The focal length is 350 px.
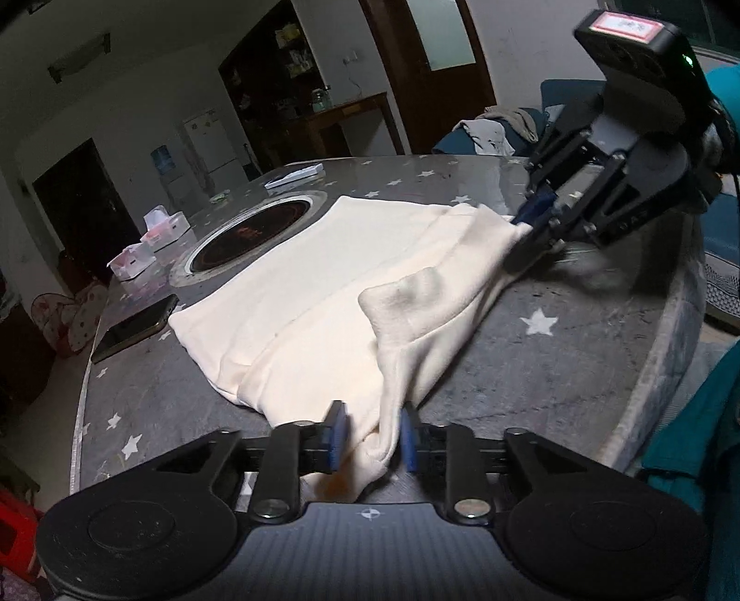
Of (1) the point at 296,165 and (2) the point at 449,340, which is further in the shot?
(1) the point at 296,165

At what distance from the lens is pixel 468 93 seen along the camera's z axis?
2.11 metres

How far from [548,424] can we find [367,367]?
0.327 ft

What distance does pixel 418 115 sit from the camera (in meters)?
2.43

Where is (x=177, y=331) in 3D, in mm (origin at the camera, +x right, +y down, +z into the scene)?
(-201, 29, 319)

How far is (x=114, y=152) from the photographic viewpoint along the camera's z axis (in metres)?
3.41

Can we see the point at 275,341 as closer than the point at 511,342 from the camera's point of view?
No

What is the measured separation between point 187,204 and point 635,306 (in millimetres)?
5120

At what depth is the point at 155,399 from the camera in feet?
0.85

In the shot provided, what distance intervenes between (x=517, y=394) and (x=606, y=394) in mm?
49

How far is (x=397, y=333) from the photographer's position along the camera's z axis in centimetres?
16.8

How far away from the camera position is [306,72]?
2956 mm

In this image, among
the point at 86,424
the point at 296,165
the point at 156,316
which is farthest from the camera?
the point at 296,165

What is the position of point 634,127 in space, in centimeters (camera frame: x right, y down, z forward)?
(16.5, -11.3, 14.8)

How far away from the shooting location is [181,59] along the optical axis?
11.386 ft

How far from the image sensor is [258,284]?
0.35 meters

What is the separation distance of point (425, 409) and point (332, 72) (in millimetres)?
3280

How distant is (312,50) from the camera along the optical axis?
8.518 feet

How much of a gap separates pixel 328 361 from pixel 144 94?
5.30 metres

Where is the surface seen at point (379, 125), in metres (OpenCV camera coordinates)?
(0.082, -1.502, 2.685)

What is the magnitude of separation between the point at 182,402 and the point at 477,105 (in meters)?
2.56

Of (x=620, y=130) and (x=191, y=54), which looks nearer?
(x=620, y=130)

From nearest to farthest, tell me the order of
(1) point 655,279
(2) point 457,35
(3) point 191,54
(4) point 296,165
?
(1) point 655,279, (4) point 296,165, (2) point 457,35, (3) point 191,54
